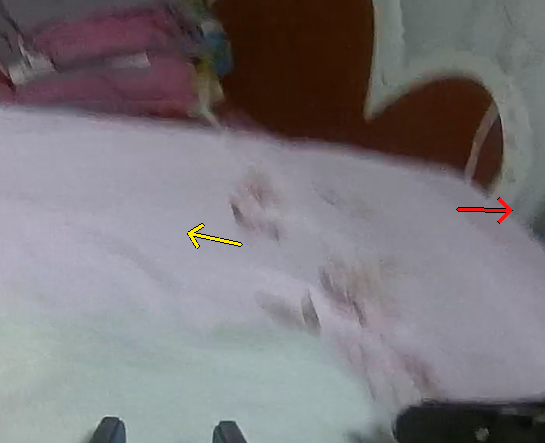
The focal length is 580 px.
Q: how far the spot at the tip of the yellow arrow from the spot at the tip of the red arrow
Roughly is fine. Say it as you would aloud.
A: Eighty-seven centimetres
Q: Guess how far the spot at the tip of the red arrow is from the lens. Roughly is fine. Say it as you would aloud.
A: One hundred eight centimetres
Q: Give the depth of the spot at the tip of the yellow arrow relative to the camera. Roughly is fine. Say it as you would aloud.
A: Thirty-nine centimetres
